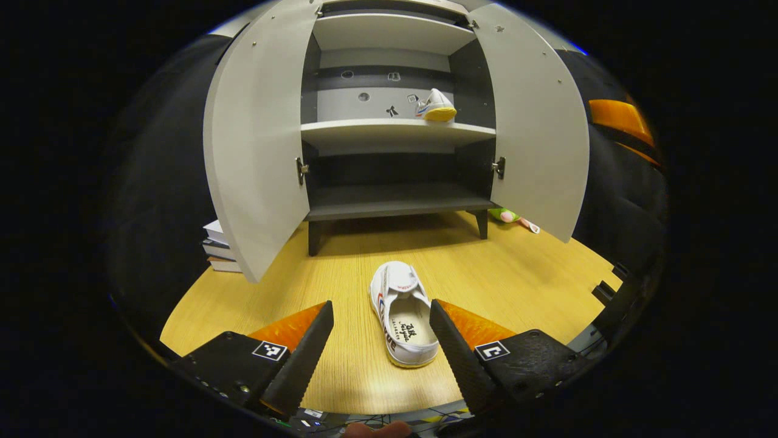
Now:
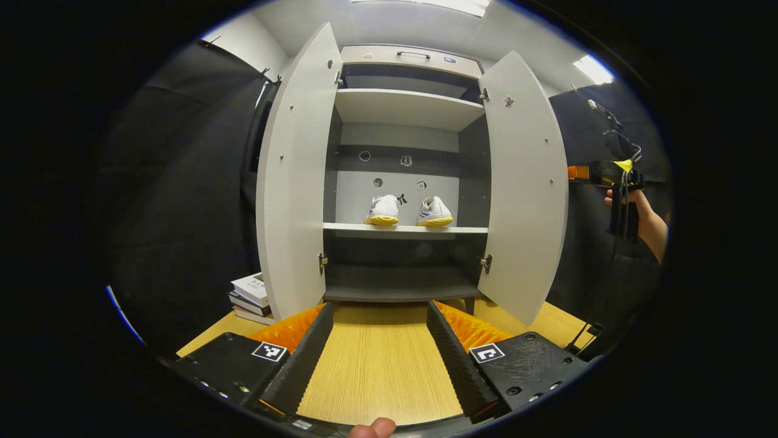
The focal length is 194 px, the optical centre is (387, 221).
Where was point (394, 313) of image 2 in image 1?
[397, 238]
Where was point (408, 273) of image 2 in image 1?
[406, 191]
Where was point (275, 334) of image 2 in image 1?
on the gripper
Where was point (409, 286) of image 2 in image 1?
[413, 200]
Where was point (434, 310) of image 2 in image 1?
on the gripper
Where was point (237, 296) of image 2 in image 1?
[211, 243]
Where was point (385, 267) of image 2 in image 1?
[379, 187]
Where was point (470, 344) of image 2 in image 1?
on the gripper
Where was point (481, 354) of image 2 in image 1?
on the gripper
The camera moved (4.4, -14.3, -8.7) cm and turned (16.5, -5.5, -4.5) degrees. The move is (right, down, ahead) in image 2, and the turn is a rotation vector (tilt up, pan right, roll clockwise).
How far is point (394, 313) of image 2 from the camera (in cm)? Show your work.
Match in image 1: (397, 238)
Lens distortion: too large to triangulate
Depth ≈ 59.4 cm
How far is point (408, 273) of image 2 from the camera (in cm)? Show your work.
Match in image 1: (406, 191)
Lens distortion: too large to triangulate
Depth ≈ 68.2 cm
